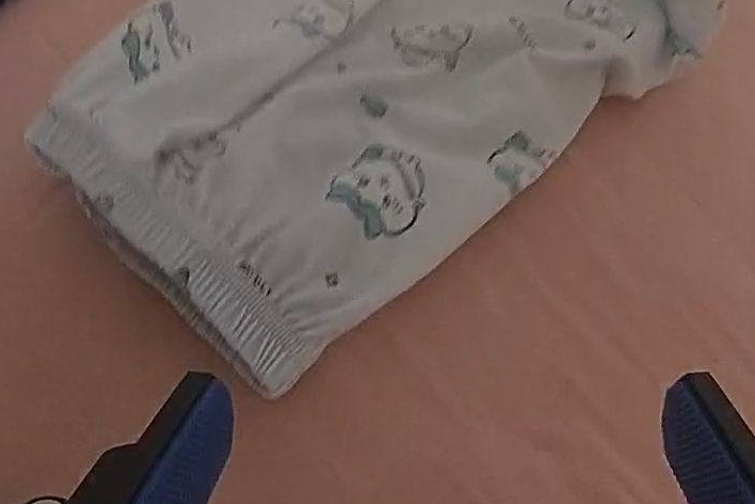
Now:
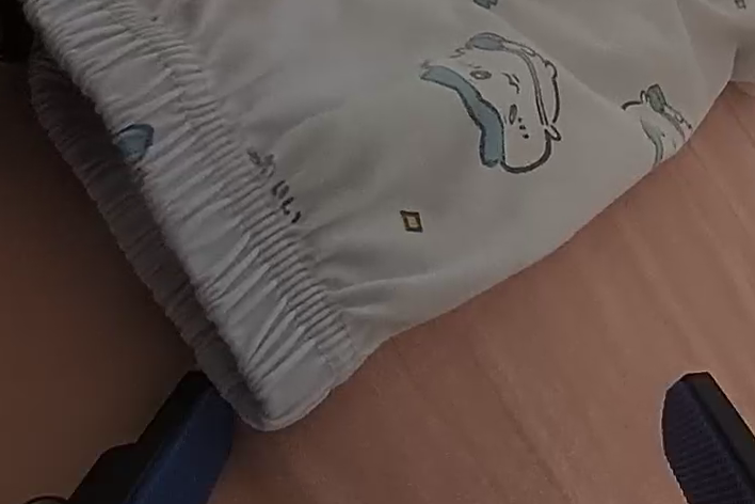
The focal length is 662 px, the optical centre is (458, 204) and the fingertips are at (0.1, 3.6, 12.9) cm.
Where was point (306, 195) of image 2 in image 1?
[271, 280]
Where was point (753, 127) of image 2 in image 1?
[637, 123]
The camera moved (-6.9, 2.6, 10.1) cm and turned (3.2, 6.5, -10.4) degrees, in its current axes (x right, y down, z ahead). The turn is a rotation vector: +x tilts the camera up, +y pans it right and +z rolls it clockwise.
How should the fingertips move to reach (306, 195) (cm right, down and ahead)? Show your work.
Match in image 1: (271, 280)
Lens distortion: small
Without the rotation = (271, 280) rotated by (-3.2, -6.5, 10.4) degrees = (171, 278)
Parallax in x = 171 - 306 = -135 px
Pixels from centre = 171 - 458 = -287 px
Depth = (focal length * move right - pixels from centre * move ahead) / parallax = (662 * (-6.9) - (-287) * 10.1) / (-135) = (-4567.8 - (-2898.7)) / (-135) = -1669.1 / (-135) = 12.4 cm
Right of the camera = (x - centre x) * depth / focal length = (306 - 458) * 12.4 / 662 = -2.8 cm
Down from the camera = (y - centre y) * depth / focal length = (195 - 204) * 12.4 / 662 = -0.2 cm
From the fingertips = (right, down, depth) - fingertips = (-2.8, -0.2, 12.4) - (0.1, 3.6, 12.9) = (-2.9, -3.8, -0.5) cm
Between the fingers? no
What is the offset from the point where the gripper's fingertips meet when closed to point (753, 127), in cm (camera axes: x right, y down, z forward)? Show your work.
Match in image 1: (637, 123)
Lens distortion: too large to triangulate
Depth ≈ 28.4 cm
Right of the camera ≈ 13.7 cm
Down from the camera ≈ -3.6 cm
From the fingertips = (right, down, depth) - fingertips = (13.7, -3.6, 28.4) - (0.1, 3.6, 12.9) = (13.6, -7.2, 15.5) cm
Between the fingers? no
